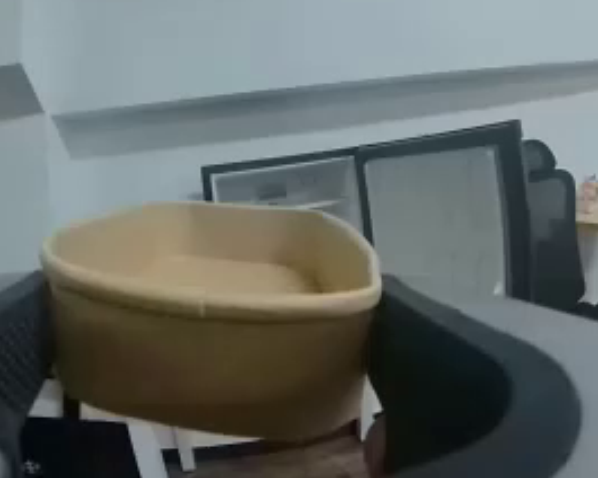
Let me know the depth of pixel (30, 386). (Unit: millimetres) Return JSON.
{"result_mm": 69}

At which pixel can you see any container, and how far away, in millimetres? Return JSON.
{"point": [210, 319], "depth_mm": 72}

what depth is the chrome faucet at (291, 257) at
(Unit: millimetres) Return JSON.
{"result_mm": null}

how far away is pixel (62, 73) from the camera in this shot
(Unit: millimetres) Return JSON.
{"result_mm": 867}

